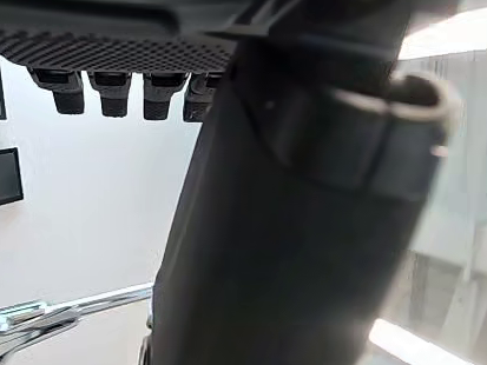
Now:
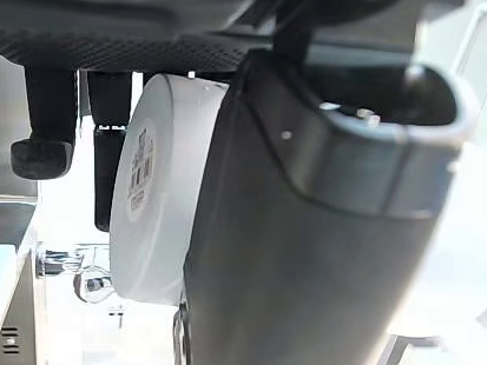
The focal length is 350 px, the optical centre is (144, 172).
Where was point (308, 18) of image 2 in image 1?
on the gripper
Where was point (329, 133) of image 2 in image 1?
on the gripper
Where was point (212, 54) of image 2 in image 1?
on the gripper
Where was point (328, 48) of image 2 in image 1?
moved
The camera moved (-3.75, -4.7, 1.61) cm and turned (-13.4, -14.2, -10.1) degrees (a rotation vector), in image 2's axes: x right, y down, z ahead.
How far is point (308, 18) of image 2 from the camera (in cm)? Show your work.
Same point in image 1: it moves with the camera, so can't triangulate
Estimated depth ≈ 4.8 cm
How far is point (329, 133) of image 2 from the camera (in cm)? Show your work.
Same point in image 1: it moves with the camera, so can't triangulate
Estimated depth ≈ 4.2 cm
